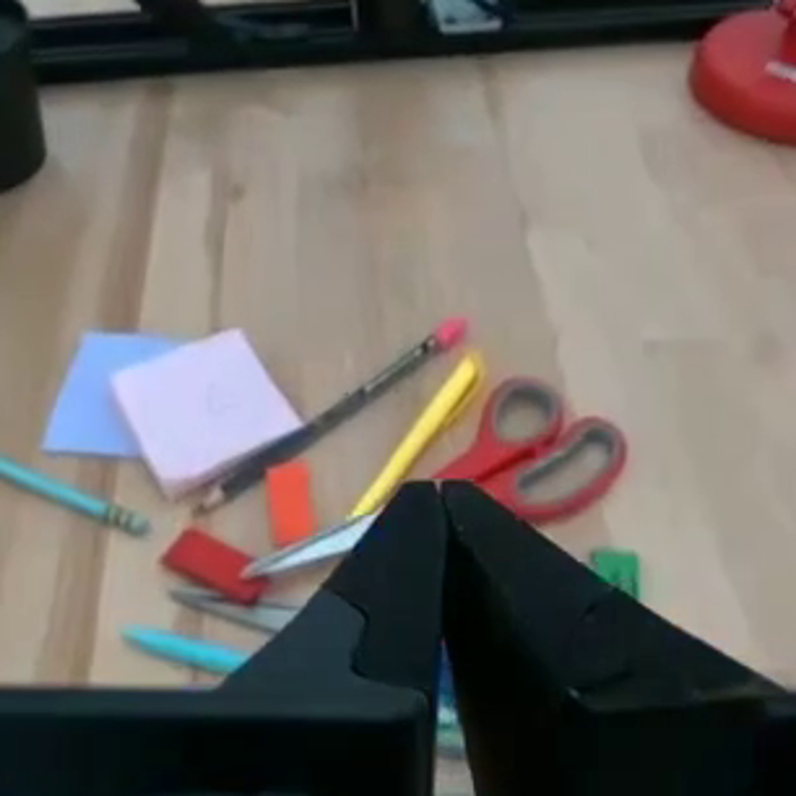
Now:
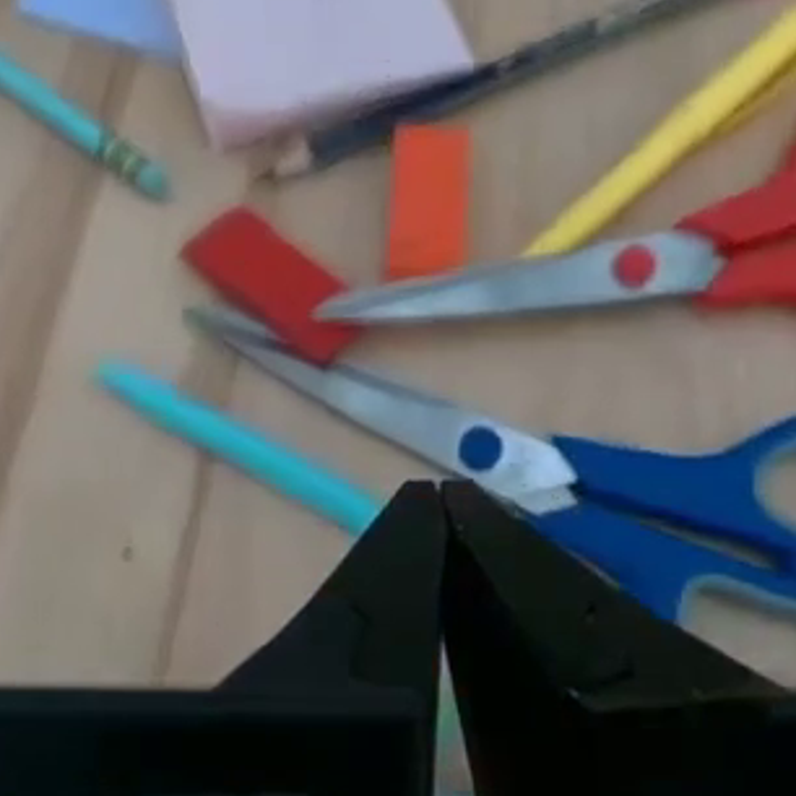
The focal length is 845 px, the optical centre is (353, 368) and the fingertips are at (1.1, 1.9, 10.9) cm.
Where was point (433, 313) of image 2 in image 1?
[306, 559]
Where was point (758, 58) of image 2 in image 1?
[454, 384]
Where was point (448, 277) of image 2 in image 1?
[310, 539]
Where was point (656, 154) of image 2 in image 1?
[411, 445]
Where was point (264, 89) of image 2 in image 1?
[192, 463]
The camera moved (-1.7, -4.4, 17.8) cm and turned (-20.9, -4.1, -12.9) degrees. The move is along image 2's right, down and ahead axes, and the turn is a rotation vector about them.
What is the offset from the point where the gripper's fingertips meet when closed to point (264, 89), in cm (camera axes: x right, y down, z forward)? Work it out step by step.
In image 1: (192, 463)
Lens distortion: small
With the camera's turn undone = (192, 463) rotated by (20.9, 4.1, 12.9) degrees = (268, 120)
Shift in y = 120 − 89 = 31 px
Pixels from centre = 120 − 368 = -248 px
Depth = (focal length × move down − pixels from centre × move ahead) / shift = (845 × (-4.4) − (-248) × 17.8) / 31 = (-3718 − (-4414.4)) / 31 = 696.4 / 31 = 22.5 cm
Right of the camera = (x − centre x) × depth / focal length = (264 − 353) × 22.5 / 845 = -2.4 cm
Down from the camera = (y − centre y) × depth / focal length = (89 − 368) × 22.5 / 845 = -7.4 cm
Offset = (right, down, depth) − fingertips = (-2.4, -7.4, 22.5) − (1.1, 1.9, 10.9) = (-3.5, -9.3, 11.6) cm
Between the fingers? no
